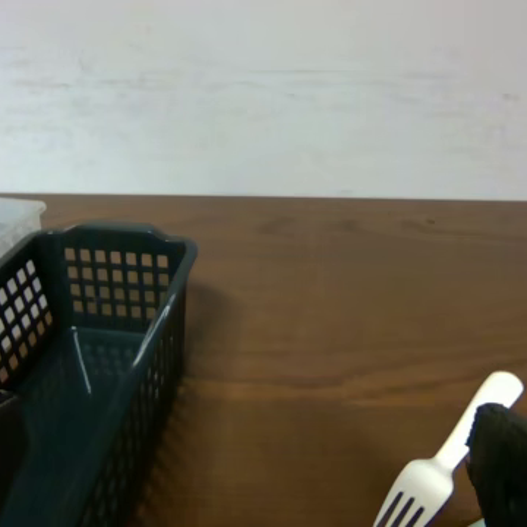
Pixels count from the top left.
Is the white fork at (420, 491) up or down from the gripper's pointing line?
Down.

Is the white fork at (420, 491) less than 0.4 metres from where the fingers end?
Yep.

